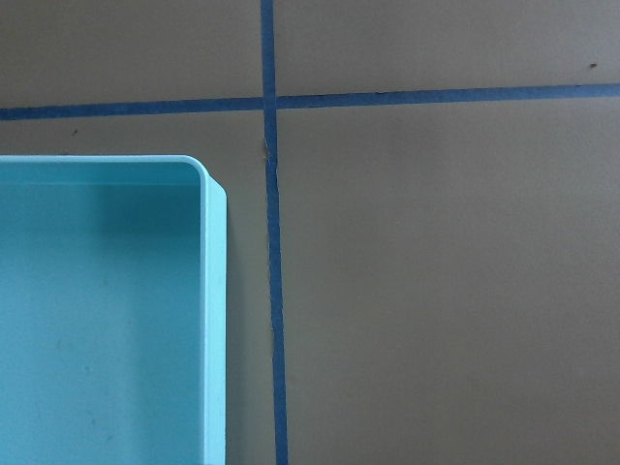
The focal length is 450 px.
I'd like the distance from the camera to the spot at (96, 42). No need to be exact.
0.37 m.
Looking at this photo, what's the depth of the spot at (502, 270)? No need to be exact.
0.37 m.
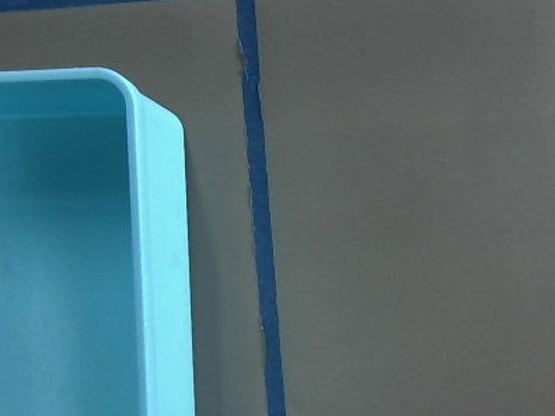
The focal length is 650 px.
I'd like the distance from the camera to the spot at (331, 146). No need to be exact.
0.35 m.
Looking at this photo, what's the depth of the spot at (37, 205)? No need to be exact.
0.37 m.
